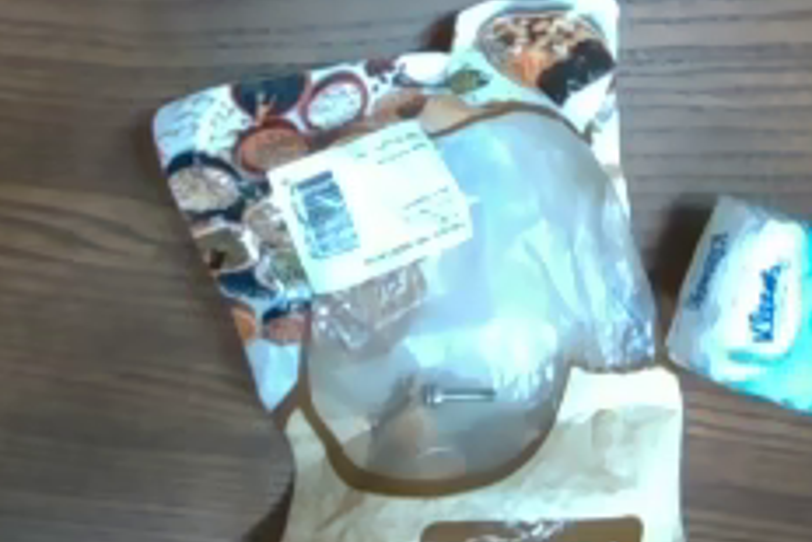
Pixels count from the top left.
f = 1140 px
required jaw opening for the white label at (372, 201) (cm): 4.8
